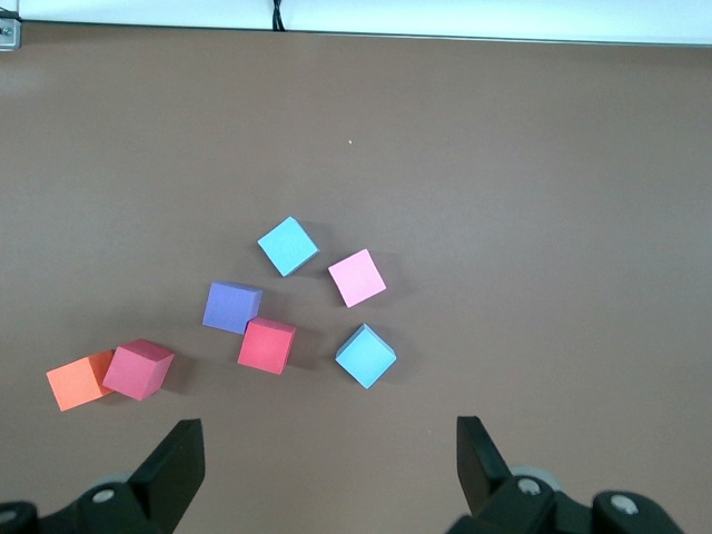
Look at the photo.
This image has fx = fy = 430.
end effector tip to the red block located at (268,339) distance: 44.3 cm
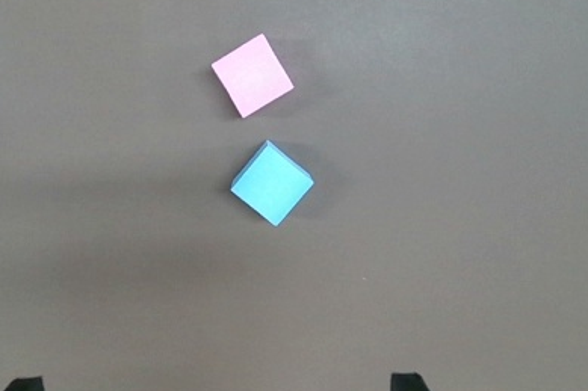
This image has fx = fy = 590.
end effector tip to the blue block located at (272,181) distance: 42.9 cm
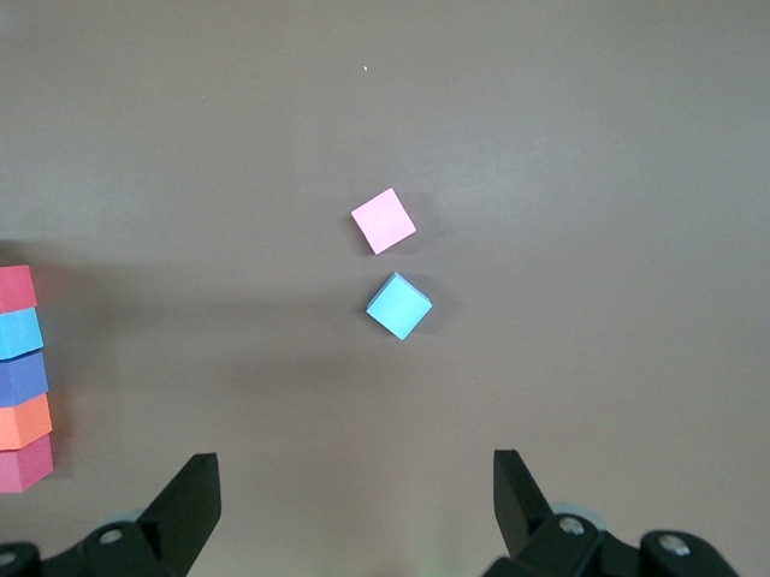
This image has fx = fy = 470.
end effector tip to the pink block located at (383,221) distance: 43.9 cm
